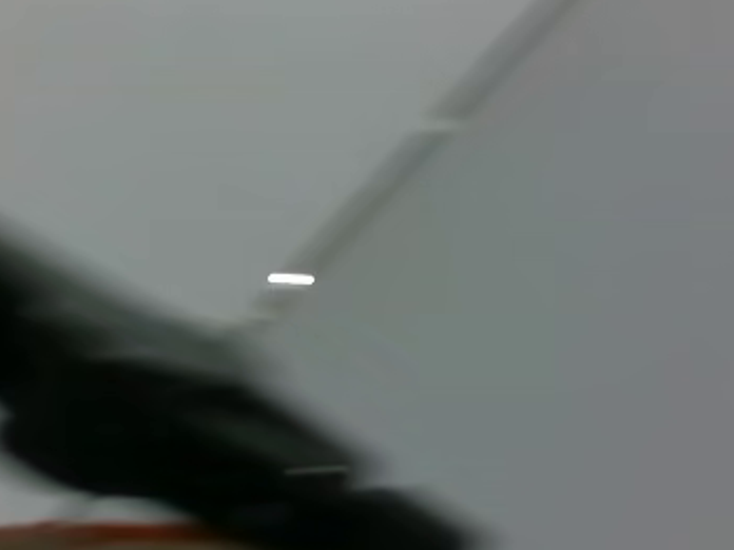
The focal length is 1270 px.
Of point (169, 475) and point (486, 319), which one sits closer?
point (169, 475)

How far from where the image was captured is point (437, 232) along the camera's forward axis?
0.809m

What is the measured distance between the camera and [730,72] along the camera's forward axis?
0.790 m

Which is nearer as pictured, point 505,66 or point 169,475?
point 169,475

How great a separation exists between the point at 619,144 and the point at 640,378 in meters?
0.175

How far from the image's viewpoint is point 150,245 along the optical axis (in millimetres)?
797

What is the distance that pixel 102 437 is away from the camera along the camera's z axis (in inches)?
8.03

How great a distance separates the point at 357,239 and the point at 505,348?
150 mm

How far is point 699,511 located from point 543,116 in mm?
307

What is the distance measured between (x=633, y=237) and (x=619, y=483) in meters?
0.160

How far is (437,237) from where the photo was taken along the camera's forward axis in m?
0.808

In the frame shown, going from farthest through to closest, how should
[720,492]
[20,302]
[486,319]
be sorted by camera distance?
[486,319] → [720,492] → [20,302]

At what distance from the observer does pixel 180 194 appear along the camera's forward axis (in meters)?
0.800

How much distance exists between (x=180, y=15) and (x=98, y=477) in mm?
595

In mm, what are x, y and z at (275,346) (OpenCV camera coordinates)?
(-59, 46, 812)

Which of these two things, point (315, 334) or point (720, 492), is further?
point (315, 334)

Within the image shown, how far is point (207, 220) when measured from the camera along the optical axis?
0.815 m

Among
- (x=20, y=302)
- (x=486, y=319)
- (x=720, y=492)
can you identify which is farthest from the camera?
(x=486, y=319)

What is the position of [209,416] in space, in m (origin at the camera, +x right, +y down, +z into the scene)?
(-0.026, 0.024, 0.211)

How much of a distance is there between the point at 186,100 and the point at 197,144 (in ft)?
0.096

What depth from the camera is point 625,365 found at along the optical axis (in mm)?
690

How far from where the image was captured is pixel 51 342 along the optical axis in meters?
0.203

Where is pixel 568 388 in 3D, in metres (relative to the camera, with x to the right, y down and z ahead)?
(0.108, 0.061, 0.695)
